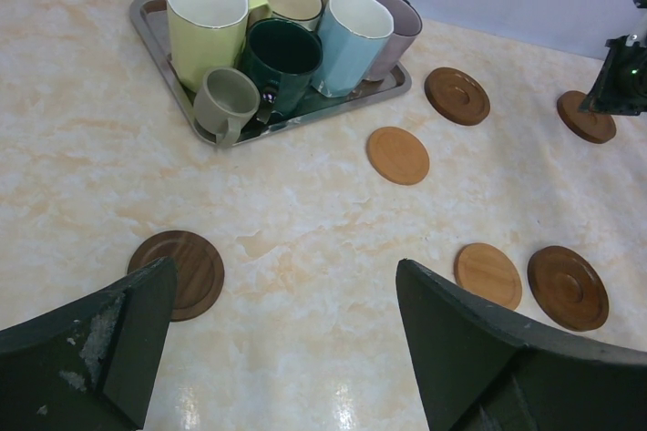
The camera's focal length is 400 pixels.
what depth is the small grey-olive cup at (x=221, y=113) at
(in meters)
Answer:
Approx. 0.407 m
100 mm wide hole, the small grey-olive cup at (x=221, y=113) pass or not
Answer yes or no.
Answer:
Yes
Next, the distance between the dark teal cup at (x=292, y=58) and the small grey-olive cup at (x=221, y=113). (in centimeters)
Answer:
Approx. 13.3 cm
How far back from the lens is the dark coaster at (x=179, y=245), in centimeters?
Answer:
Approx. 38.8 cm
